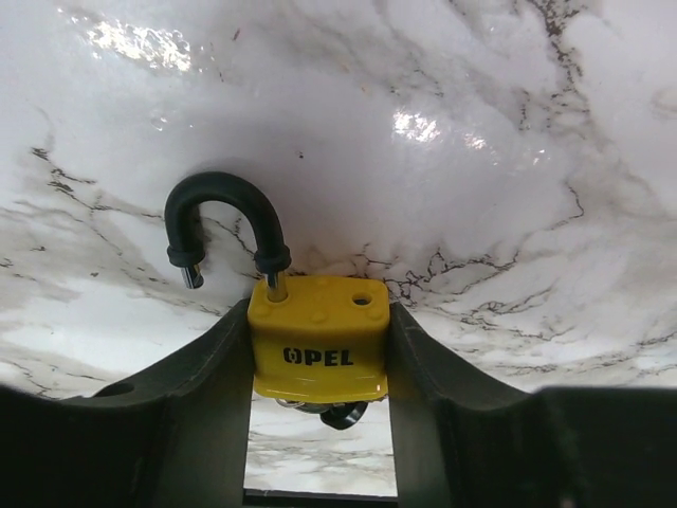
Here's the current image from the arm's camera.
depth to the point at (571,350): 188 mm
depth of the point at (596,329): 177 mm
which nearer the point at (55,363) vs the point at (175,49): The point at (175,49)
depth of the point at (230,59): 95 mm
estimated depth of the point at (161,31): 90 mm
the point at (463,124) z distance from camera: 110 mm
